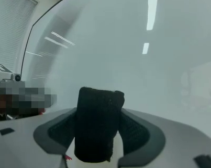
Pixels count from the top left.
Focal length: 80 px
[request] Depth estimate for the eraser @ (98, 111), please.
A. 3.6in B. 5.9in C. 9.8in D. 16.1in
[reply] A
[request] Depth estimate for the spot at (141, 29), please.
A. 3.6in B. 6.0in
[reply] B
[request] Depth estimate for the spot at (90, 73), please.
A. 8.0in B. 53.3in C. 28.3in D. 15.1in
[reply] A
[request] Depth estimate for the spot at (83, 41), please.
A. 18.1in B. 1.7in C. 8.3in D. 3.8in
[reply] C
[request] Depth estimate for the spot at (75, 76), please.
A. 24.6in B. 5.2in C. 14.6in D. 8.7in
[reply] D
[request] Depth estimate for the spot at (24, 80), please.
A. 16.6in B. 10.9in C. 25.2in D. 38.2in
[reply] A
